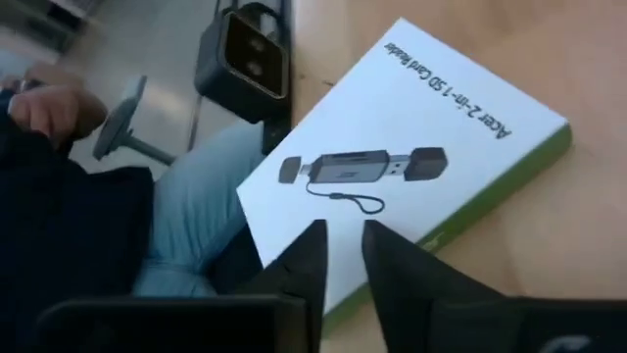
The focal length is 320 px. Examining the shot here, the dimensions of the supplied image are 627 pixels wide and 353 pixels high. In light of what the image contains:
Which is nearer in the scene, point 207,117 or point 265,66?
point 265,66

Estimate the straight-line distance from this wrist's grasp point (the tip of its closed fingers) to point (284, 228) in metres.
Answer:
0.040

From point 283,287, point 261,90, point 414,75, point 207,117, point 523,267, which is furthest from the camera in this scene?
point 207,117

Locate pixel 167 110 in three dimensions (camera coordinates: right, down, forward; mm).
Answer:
(-983, -453, 2102)

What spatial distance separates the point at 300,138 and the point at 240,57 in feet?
0.198

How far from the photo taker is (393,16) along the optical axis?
15.1cm

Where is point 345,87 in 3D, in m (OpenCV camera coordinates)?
(0.014, -0.041, 0.145)

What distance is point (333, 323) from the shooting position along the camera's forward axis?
12.1cm

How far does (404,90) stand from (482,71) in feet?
0.092

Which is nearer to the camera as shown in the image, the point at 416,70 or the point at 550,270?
the point at 550,270

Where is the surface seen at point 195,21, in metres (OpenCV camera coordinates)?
(-0.879, -1.155, 2.318)

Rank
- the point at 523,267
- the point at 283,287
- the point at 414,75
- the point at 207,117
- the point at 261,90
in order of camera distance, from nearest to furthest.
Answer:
the point at 283,287
the point at 523,267
the point at 414,75
the point at 261,90
the point at 207,117

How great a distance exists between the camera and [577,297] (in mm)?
75

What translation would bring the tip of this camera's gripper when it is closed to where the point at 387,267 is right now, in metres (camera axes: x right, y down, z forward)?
(0.008, 0.004, -0.027)

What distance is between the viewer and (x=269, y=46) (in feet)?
0.634

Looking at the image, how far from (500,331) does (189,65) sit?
7.838ft

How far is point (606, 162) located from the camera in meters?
0.086

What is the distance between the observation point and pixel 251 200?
0.527 ft

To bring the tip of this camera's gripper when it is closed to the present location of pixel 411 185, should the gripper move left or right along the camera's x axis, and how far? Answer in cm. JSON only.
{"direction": "right", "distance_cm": 2.3}

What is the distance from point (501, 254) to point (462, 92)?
56mm

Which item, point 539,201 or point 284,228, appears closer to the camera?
point 539,201

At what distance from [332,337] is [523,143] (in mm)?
95

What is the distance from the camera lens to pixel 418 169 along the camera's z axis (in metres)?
0.112

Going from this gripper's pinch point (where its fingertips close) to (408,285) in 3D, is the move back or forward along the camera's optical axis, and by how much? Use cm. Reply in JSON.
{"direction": "back", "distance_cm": 4.0}

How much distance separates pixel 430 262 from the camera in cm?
7.4

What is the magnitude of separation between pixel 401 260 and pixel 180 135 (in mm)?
1998

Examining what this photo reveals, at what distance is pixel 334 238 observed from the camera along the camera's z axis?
12.4cm
